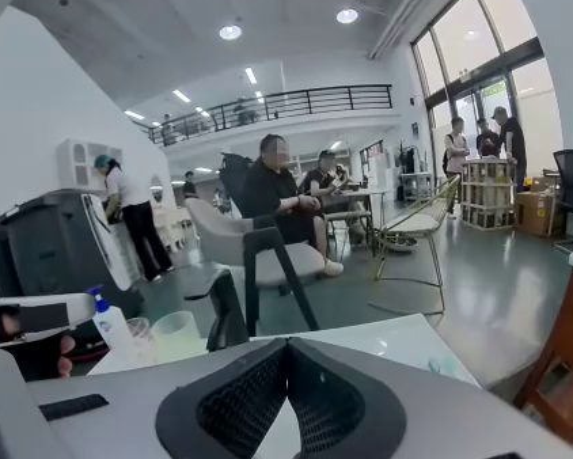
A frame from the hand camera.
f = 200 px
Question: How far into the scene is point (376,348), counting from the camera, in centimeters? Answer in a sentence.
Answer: The z-distance from the camera to point (376,348) is 30.1 cm.

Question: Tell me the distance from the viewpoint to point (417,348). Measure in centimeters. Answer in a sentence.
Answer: The range from the camera to point (417,348) is 27.7 cm.

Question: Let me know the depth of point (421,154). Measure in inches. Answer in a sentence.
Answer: The z-distance from the camera to point (421,154) is 179.0 in.

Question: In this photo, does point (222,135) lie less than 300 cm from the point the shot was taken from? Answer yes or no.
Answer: No.

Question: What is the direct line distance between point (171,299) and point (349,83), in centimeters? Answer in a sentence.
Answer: The 3D distance between point (171,299) and point (349,83) comes to 653.3 cm.

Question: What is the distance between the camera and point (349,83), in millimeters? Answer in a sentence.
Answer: In this image, the depth of point (349,83) is roughly 5077 mm.

